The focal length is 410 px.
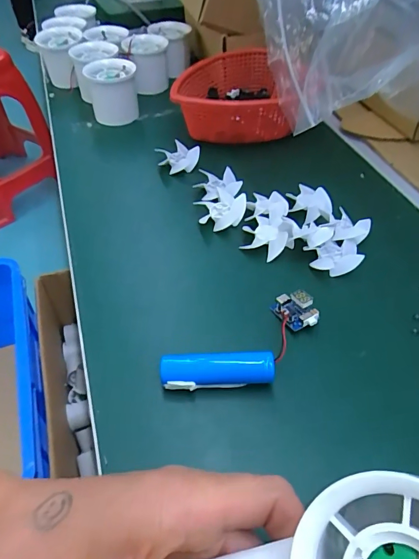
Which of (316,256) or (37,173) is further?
(37,173)

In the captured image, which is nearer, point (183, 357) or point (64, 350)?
point (183, 357)

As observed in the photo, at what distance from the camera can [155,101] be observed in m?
0.504

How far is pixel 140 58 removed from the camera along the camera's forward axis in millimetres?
466

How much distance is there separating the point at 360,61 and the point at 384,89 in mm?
57

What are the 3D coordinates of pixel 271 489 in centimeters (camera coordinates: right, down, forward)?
(2.4, 8.0, 15.6)

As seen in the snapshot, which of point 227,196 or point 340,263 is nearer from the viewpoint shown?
point 340,263

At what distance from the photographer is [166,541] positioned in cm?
13.9

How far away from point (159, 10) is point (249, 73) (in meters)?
0.233

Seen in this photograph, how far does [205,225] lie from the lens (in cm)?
33.8

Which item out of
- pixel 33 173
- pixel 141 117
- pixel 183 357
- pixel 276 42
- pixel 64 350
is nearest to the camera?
pixel 183 357

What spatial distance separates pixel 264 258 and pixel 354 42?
163mm

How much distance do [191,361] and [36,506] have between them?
10.8 cm

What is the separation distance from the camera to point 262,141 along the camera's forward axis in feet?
1.404

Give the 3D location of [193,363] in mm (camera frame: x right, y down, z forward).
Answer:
(-10, 49, 237)

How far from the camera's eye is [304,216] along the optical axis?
1.138ft

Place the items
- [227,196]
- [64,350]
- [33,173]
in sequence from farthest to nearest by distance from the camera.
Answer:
[33,173]
[64,350]
[227,196]

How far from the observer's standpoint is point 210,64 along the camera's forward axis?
1.447 feet

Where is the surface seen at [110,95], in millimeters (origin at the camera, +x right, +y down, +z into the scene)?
(-113, -211, 466)

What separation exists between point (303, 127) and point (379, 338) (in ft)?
0.507

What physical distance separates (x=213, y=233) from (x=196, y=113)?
0.137 meters

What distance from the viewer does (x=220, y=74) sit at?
45.9cm

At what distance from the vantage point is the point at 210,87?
466 millimetres
